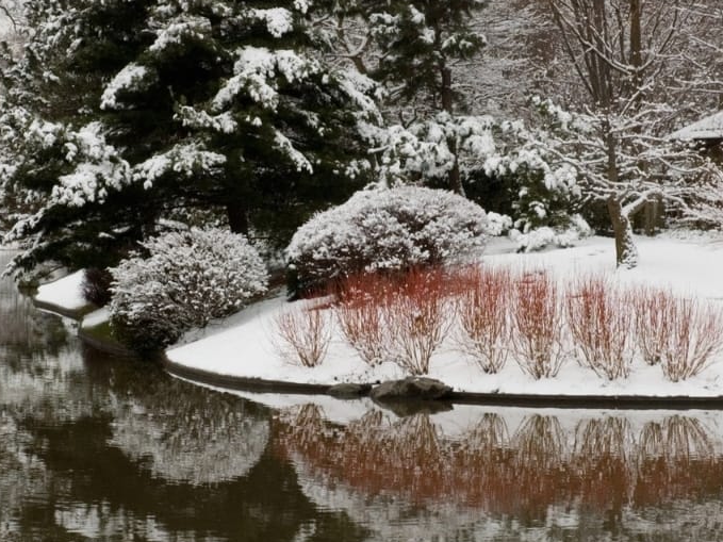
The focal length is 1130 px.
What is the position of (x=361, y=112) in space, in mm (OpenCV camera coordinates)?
(4, -3114, 22187)

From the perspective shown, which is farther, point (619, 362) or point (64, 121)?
point (64, 121)

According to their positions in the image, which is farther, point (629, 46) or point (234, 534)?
point (629, 46)

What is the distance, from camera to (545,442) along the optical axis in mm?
11708

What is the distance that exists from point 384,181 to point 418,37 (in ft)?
12.9

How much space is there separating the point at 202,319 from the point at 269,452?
793 cm

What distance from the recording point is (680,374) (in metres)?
14.1

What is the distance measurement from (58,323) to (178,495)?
17.4 m

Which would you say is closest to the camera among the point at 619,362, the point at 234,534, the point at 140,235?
the point at 234,534

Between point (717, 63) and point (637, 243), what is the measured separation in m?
10.9

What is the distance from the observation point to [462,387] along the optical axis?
14.7 metres

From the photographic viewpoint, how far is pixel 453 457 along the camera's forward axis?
11.1m

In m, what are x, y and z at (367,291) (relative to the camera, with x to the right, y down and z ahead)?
(0.10, 0.30, 16.59)

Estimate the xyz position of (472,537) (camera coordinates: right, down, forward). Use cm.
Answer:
(81, 194, 824)

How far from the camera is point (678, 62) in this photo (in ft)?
88.4

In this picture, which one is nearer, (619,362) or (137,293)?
(619,362)

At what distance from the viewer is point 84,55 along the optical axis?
22373mm

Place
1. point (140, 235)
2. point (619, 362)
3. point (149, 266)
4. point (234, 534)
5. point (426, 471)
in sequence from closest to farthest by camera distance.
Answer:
point (234, 534) → point (426, 471) → point (619, 362) → point (149, 266) → point (140, 235)

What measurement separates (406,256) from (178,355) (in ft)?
12.9

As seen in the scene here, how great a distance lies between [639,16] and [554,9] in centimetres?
152

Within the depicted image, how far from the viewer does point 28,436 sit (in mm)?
12531

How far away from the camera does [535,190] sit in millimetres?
23097

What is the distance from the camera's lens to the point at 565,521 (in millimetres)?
8627
